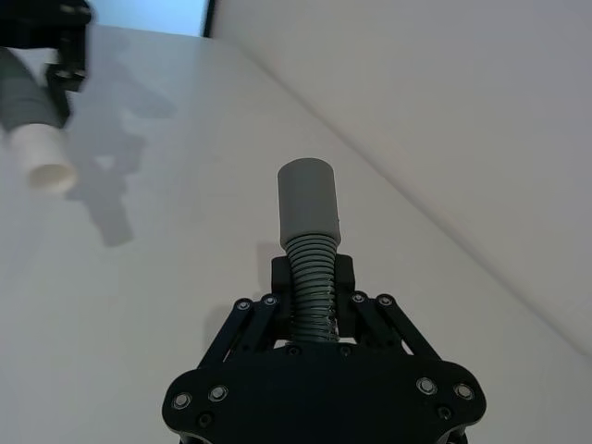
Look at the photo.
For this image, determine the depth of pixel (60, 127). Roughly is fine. 0.19 m or so.
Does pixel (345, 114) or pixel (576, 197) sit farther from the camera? It's pixel (345, 114).
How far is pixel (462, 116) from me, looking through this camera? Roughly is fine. 0.48 m or so.
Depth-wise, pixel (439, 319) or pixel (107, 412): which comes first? Pixel (107, 412) is nearer the lens.
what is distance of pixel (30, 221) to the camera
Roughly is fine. Close to 0.29 m.
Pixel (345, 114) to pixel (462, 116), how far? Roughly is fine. I get 0.20 m.
